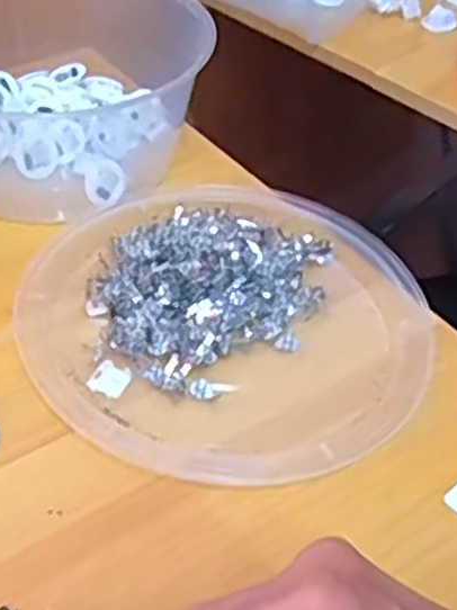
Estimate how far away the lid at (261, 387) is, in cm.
48.6
